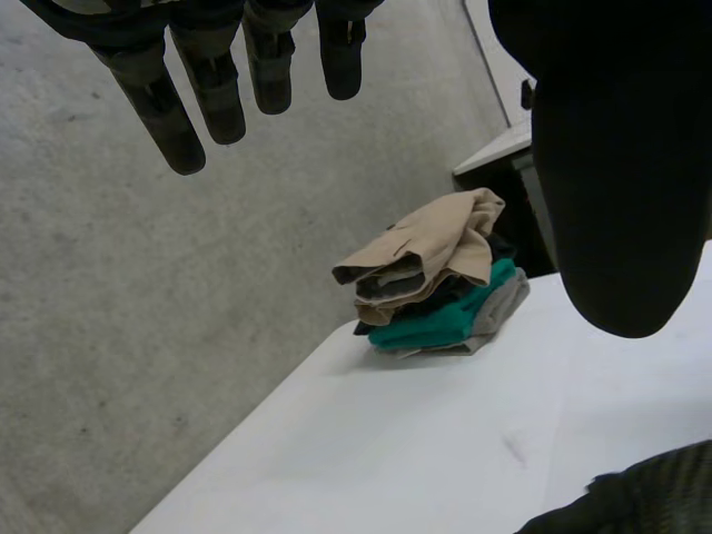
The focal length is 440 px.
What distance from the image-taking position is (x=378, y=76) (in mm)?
1463

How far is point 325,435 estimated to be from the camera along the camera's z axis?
0.591 meters

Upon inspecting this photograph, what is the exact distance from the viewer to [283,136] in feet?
3.381

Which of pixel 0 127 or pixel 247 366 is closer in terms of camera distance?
pixel 0 127

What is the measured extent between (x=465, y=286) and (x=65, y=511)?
594 millimetres

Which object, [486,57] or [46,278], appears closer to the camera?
[46,278]

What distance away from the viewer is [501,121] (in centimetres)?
250.6

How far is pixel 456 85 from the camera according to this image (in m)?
2.049

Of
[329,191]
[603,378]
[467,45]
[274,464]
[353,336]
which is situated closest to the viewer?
[603,378]

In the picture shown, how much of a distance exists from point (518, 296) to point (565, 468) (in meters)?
0.363

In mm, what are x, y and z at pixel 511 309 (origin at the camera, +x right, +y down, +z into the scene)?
(240, 61, 678)

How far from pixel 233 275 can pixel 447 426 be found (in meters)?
0.509

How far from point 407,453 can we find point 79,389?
0.451 metres

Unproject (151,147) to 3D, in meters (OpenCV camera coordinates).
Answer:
(-0.359, -0.216, 0.760)

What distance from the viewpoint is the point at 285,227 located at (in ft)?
3.180

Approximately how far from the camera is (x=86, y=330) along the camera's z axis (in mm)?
614

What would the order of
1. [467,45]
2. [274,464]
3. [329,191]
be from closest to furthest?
[274,464], [329,191], [467,45]

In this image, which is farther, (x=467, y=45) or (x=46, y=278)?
(x=467, y=45)

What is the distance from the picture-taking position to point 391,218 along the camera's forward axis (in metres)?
1.324

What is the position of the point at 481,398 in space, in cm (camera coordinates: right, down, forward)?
(14.5, 15.0, 50.9)

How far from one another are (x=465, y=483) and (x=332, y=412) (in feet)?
0.915

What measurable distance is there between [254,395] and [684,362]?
0.653 meters

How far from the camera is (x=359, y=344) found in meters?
0.848
